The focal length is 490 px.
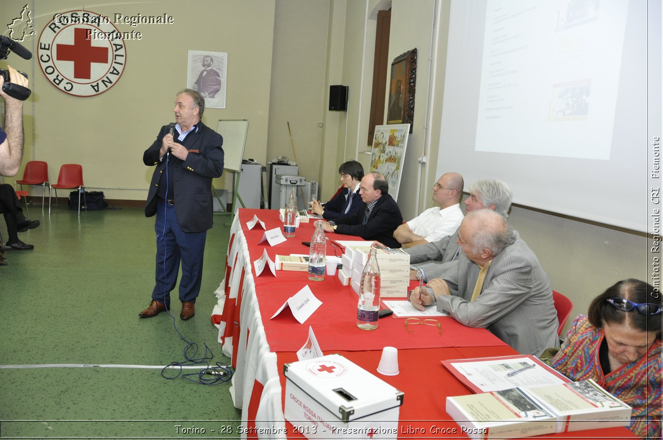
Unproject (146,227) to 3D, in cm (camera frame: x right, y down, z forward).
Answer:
(-265, 10, 695)

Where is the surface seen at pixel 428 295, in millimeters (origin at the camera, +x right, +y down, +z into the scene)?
(396, 309, 1977)

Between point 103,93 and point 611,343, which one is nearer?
point 611,343

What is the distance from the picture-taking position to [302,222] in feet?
12.7

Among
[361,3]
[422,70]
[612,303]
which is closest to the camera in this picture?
[612,303]

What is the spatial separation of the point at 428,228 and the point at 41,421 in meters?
2.71

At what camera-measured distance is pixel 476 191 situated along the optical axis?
2.83 m

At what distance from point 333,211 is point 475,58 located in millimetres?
2078

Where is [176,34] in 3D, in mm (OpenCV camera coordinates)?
(-2615, -3136, 8195)

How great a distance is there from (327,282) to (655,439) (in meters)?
1.34

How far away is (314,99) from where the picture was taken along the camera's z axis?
9078 mm

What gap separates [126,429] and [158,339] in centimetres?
106

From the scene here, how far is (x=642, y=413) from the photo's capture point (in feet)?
4.43

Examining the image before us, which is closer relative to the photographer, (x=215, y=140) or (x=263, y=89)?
(x=215, y=140)

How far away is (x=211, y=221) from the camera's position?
3453mm

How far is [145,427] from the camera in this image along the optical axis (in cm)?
217

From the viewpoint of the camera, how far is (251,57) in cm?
844

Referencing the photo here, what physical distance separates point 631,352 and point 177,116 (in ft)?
9.44

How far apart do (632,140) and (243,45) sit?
7.31 meters

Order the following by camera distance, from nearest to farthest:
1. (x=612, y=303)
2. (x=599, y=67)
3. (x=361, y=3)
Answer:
(x=612, y=303)
(x=599, y=67)
(x=361, y=3)

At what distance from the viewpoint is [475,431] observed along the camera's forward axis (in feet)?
3.51

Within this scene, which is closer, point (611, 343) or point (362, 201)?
point (611, 343)

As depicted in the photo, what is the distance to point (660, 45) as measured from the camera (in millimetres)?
2080
